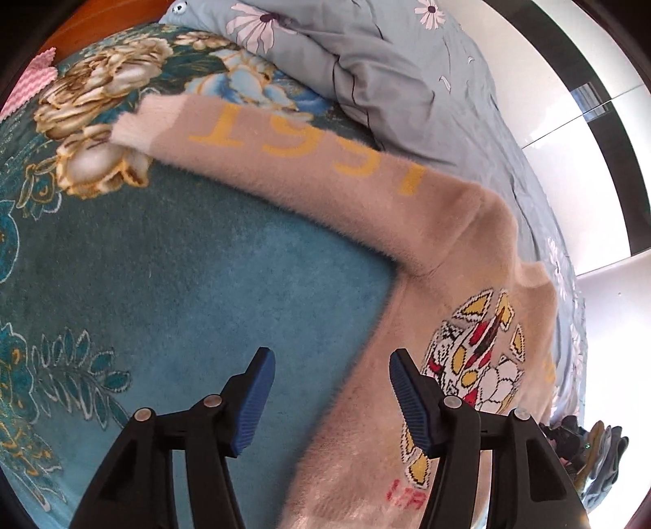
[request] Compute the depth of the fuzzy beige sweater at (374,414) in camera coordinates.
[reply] Around 0.182m
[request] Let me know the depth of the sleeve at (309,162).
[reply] Around 0.199m
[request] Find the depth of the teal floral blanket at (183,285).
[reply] Around 0.150m
